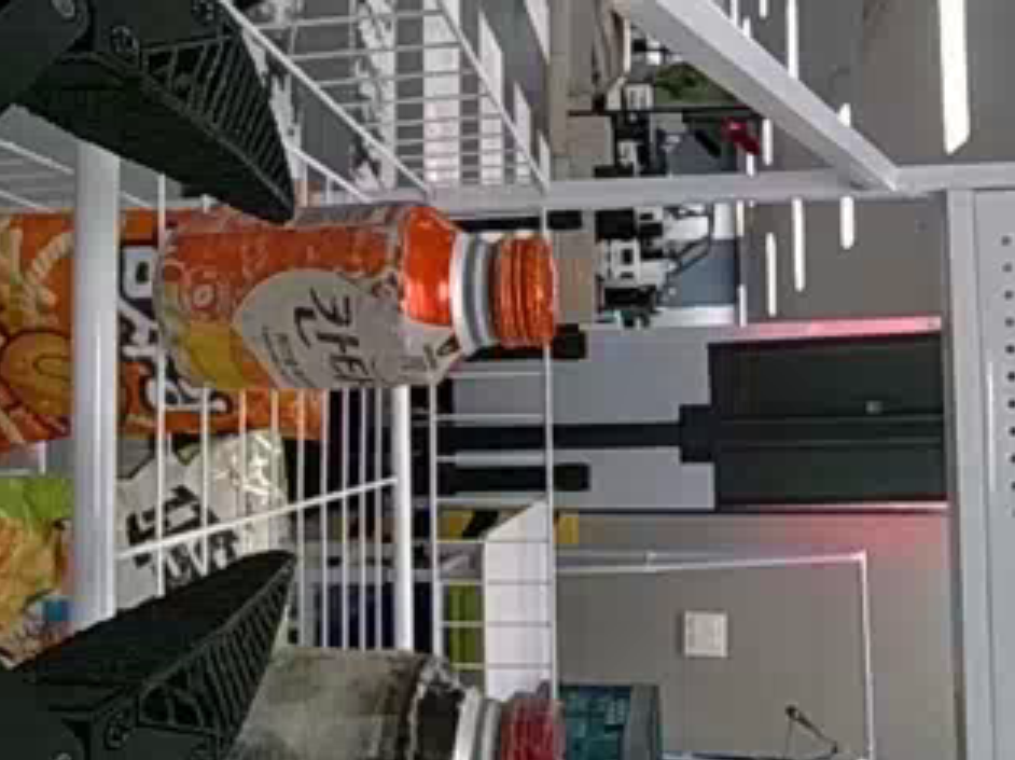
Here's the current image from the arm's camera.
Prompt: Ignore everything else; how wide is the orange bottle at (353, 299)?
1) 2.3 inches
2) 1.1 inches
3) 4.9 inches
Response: 1)

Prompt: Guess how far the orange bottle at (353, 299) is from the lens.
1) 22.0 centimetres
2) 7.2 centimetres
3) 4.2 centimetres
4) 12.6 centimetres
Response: 1)

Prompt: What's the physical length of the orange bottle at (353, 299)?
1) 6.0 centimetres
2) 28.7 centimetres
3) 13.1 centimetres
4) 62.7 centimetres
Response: 3)

